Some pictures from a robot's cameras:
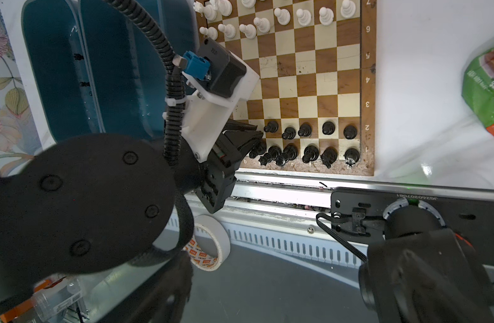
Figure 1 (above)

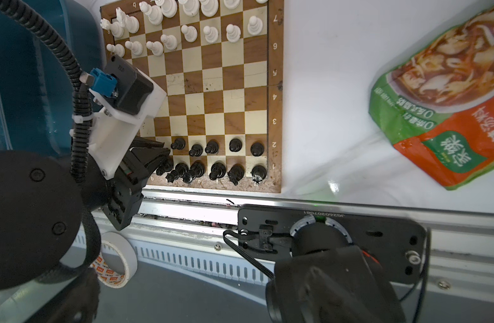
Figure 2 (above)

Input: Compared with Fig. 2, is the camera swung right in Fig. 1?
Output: No.
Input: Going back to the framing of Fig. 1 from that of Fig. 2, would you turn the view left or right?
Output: Left.
